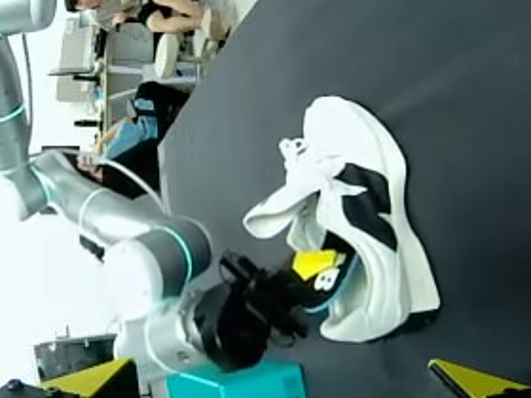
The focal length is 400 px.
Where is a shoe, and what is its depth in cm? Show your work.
Position in the image: (347, 173)
Endpoints: (289, 141), (413, 313)
Size in the image = √((413 - 289)² + (313 - 141)²) = 212 px
Actual size ≈ 23.6 cm
Depth = focal length × actual size / size in the image = 400 × 23.6 / 212 = 44.5 cm
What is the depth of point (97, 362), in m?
2.495
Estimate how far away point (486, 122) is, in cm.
33.5
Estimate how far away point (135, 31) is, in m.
3.199
